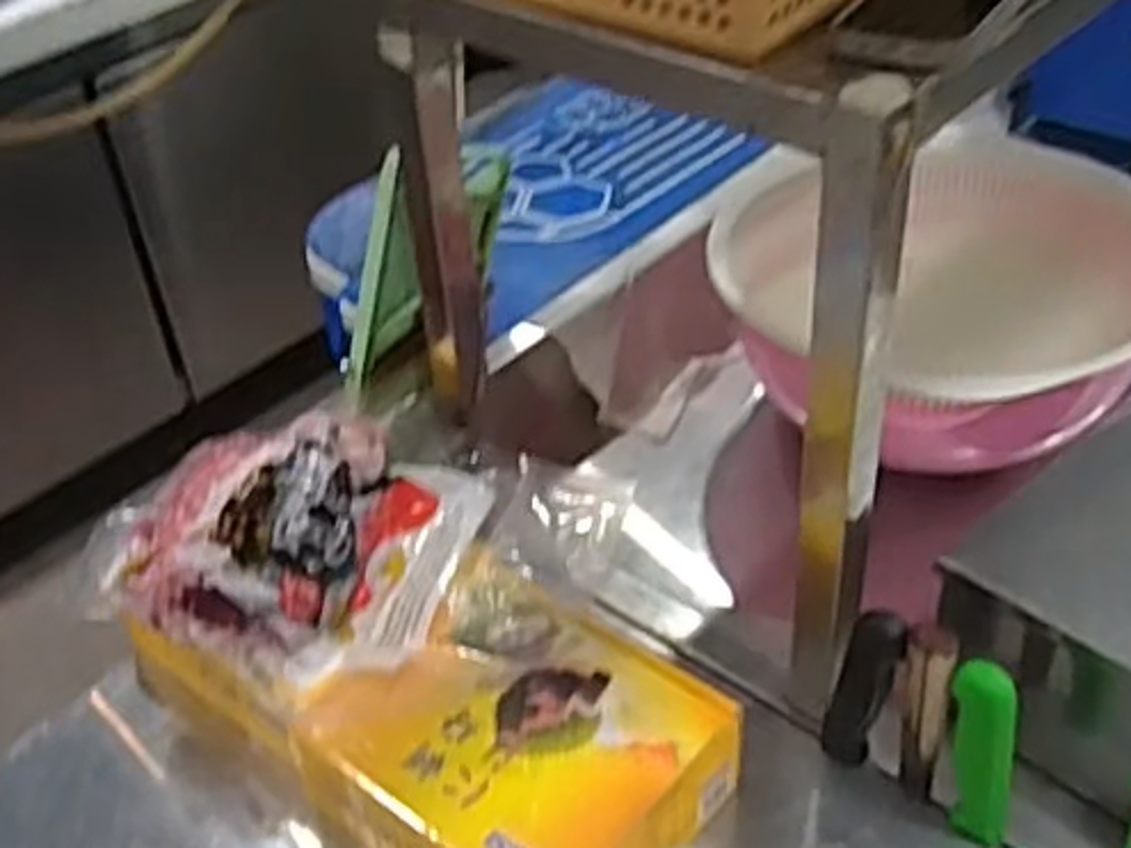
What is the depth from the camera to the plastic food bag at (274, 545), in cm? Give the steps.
Edges: (131, 507), (419, 649)
Real size parallel to the image plane ≈ 21.1 cm
Apparent size = √((419 − 131)² + (649 − 507)²) = 321 px
Focal length ≈ 1290 px
Distance = focal length × real size ÷ apparent size = 1290 × 21.1 ÷ 321 = 84.8 cm
